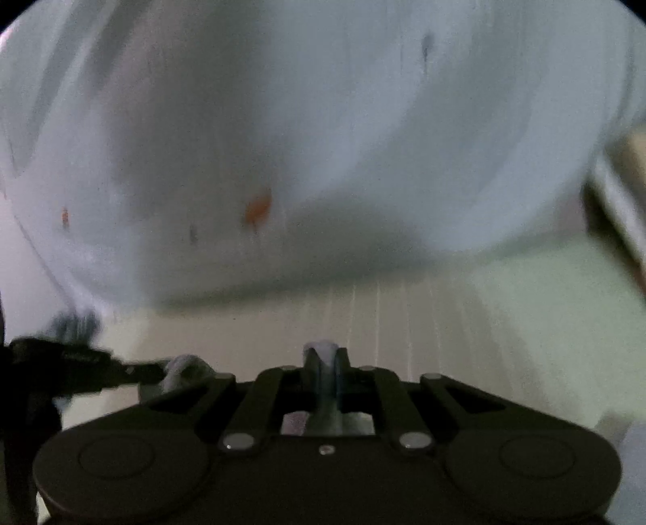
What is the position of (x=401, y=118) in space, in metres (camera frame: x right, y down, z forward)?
(0.079, -0.180, 0.293)

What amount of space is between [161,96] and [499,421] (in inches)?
16.02

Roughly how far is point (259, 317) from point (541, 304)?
0.425m

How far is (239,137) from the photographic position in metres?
0.309

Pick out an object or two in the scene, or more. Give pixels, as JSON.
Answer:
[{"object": "garment", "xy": [321, 349]}]

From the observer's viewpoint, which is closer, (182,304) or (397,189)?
(397,189)

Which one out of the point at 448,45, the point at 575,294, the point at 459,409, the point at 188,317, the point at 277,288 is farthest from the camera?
the point at 188,317

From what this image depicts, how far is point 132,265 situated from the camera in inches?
18.66

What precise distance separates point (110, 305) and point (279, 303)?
473 millimetres

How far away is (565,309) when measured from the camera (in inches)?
12.05

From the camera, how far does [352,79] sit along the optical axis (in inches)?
10.54

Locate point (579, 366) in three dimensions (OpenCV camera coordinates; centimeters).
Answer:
(27.7, 9.4, 23.9)

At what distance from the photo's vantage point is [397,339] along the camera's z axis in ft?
1.207

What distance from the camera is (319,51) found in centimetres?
24.7

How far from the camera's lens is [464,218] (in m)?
0.389

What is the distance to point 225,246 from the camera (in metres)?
0.416

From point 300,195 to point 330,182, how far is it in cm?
4.0

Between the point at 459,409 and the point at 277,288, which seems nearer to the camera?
the point at 459,409
